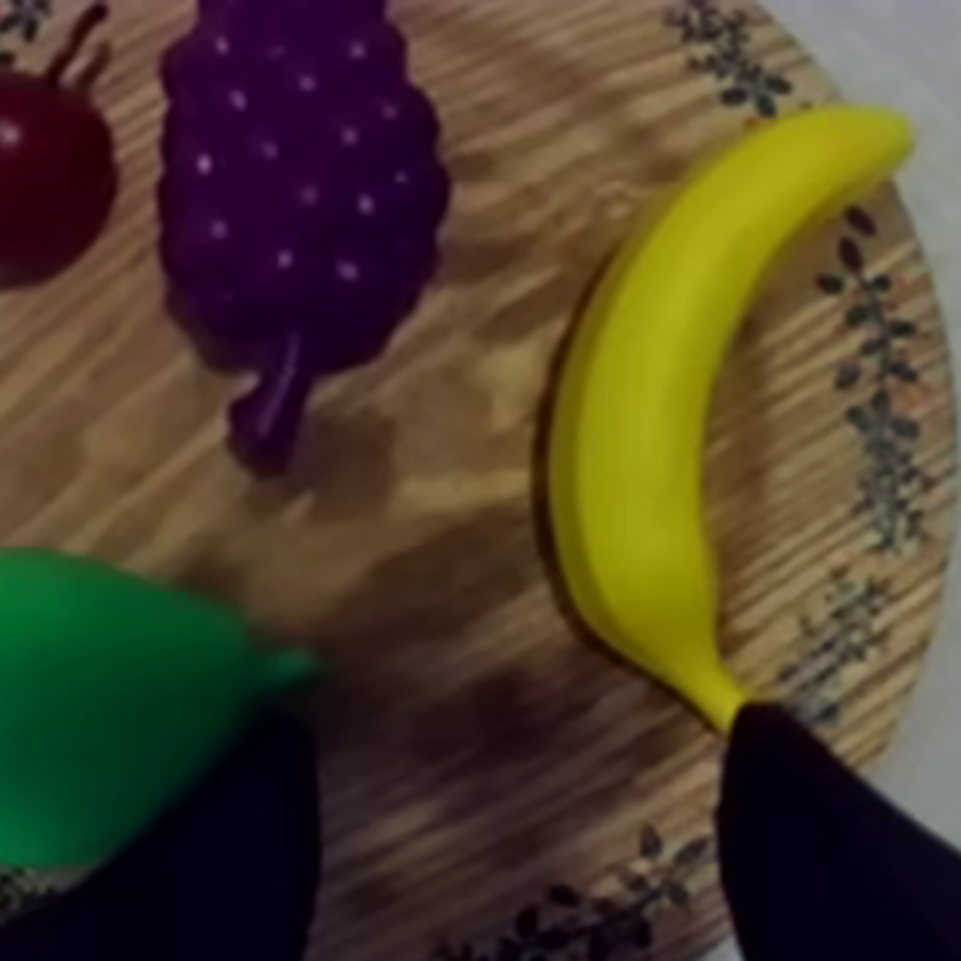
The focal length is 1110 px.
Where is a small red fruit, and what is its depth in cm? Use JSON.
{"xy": [15, 174], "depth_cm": 23.2}
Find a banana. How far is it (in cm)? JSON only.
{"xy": [643, 456], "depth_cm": 24.0}
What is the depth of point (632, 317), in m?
0.24
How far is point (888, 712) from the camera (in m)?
0.26
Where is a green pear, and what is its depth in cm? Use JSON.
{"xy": [63, 695], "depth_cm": 21.1}
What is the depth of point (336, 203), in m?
0.23
